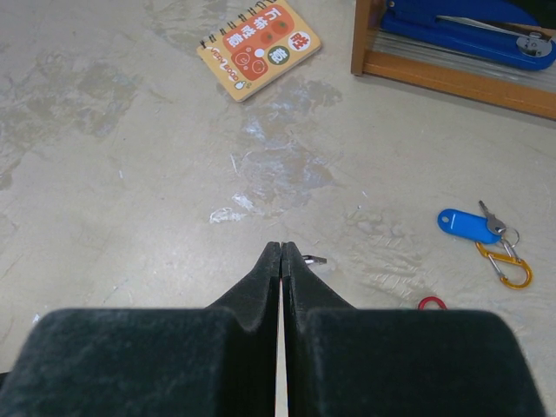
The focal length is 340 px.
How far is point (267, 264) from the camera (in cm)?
11.3
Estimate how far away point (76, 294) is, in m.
0.31
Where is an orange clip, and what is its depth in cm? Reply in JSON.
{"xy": [510, 258], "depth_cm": 26.5}
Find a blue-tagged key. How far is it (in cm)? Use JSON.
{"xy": [458, 223], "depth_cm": 27.7}
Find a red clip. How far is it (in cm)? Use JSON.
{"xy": [426, 300], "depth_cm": 26.3}
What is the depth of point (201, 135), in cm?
33.4
